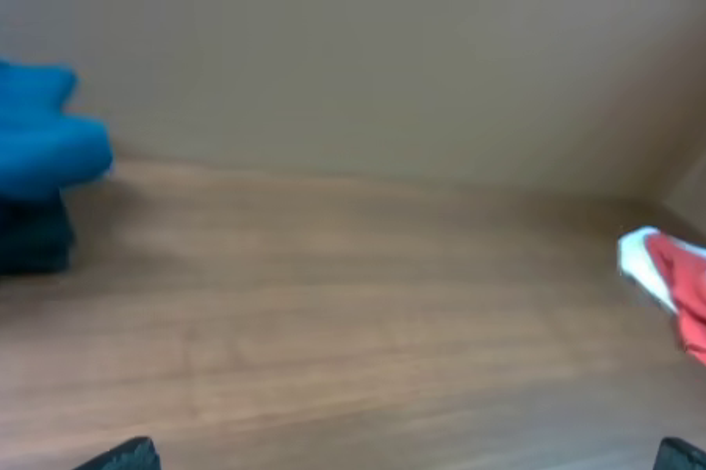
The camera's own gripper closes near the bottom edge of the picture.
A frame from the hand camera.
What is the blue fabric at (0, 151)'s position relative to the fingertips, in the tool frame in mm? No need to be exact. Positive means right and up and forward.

[-259, +8, +251]

